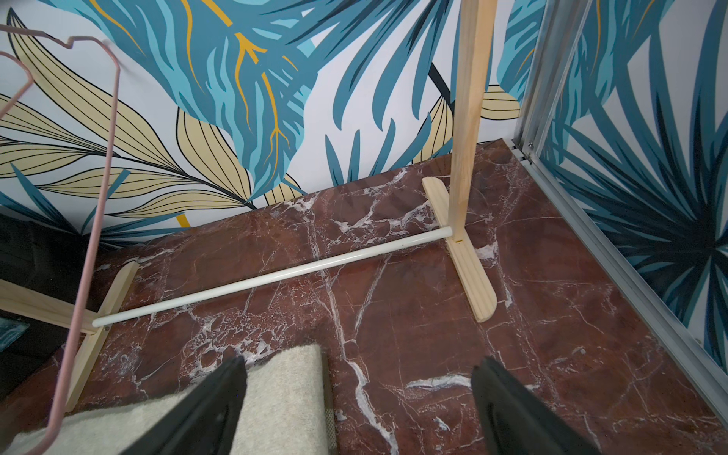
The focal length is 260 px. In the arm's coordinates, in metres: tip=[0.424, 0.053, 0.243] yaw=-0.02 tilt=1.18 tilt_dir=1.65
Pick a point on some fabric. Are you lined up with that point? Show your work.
Fabric: pixel (281, 424)
Spot straight below the gripper: (412, 426)
Error right in the picture ~ -0.127 m
Error up in the picture ~ 0.000 m
Picture right, in the arm's axes = (cos(yaw), sin(yaw)) = (cos(-0.02), sin(-0.02)) = (1.000, -0.020)
Picture up, in the arm's axes = (-sin(yaw), cos(yaw)) = (0.020, 1.000)
Move = error right * picture right + error up * picture up = -0.127 * (1.000, -0.020) + 0.000 * (0.020, 1.000) = (-0.127, 0.003) m
Target = tip + move = (0.424, 0.053) + (-0.127, 0.003) = (0.297, 0.056) m
Length of the move = sqrt((-0.127)**2 + 0.003**2) = 0.127 m
Lined up (within 0.02 m)? 0.127 >= 0.02, so no
